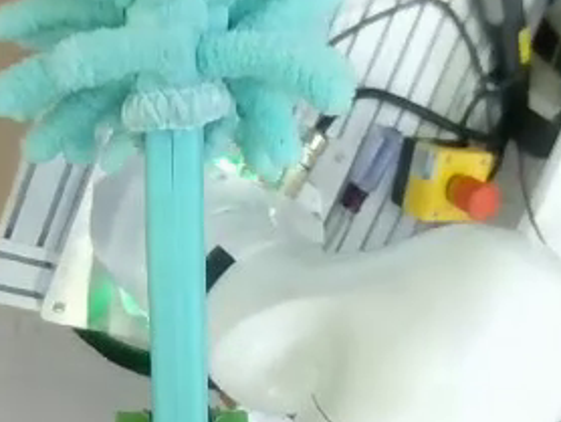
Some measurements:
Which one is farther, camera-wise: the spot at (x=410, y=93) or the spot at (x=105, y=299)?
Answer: spot at (x=410, y=93)
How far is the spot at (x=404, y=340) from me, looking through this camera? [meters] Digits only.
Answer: 0.328
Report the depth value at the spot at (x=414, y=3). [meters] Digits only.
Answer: 0.692
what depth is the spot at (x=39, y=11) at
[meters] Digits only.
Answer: 0.111
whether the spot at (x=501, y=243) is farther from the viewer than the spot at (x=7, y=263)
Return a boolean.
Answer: false
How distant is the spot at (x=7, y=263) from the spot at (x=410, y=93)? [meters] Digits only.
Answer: 0.418
